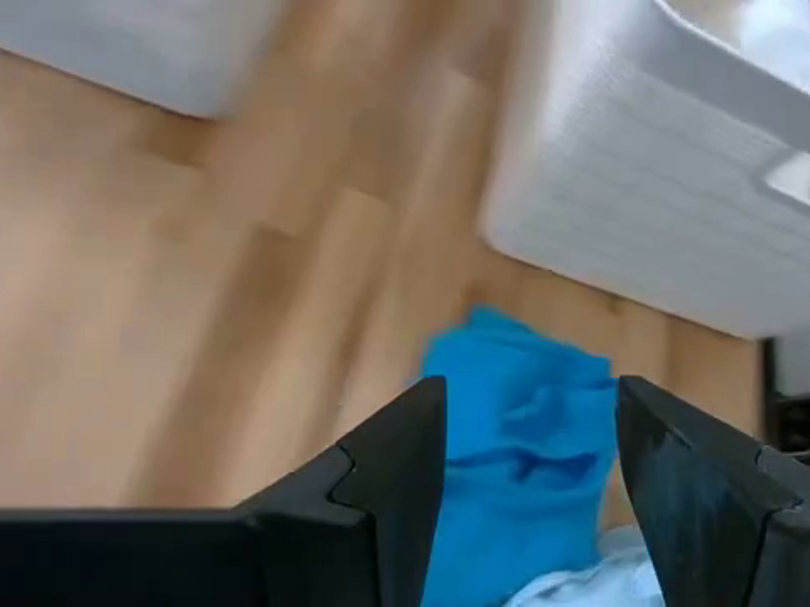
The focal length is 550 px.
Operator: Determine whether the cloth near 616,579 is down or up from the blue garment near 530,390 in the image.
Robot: down
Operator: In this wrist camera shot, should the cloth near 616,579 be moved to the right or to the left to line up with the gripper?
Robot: left
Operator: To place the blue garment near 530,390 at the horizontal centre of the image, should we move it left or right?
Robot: left
